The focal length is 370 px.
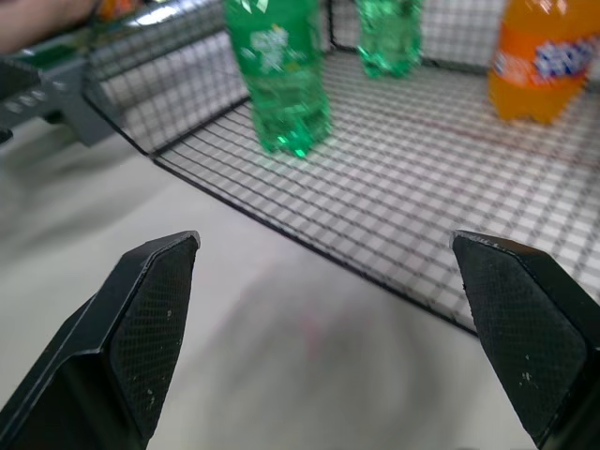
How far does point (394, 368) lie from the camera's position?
16.0 centimetres

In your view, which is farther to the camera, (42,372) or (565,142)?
(565,142)

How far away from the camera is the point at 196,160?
312mm

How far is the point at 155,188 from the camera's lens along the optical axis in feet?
0.95

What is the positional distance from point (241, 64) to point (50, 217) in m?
0.18

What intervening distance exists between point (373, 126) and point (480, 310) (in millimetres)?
244

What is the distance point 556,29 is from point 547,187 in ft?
0.33

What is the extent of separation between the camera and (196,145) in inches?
12.96

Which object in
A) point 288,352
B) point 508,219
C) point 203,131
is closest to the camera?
point 288,352

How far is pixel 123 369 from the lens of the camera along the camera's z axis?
60mm

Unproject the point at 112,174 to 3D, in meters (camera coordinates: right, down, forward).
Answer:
(-0.154, -0.041, 0.313)

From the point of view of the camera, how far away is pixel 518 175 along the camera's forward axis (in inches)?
9.34

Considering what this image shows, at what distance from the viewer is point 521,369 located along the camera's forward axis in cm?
7.2

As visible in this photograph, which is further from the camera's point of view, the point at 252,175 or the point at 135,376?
the point at 252,175

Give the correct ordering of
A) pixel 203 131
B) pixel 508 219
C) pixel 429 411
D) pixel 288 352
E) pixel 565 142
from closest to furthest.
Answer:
pixel 429 411
pixel 288 352
pixel 508 219
pixel 565 142
pixel 203 131

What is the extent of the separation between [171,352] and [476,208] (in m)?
0.20

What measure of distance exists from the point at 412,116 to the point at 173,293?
0.923 ft

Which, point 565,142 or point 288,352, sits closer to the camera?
point 288,352

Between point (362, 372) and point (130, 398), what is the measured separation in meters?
0.12

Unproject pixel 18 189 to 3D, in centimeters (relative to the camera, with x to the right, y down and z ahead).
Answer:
(-23.9, -2.9, 31.6)

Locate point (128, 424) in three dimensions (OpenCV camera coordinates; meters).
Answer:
(-0.029, 0.035, 0.064)

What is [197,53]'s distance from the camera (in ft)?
1.37

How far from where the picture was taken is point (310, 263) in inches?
8.32
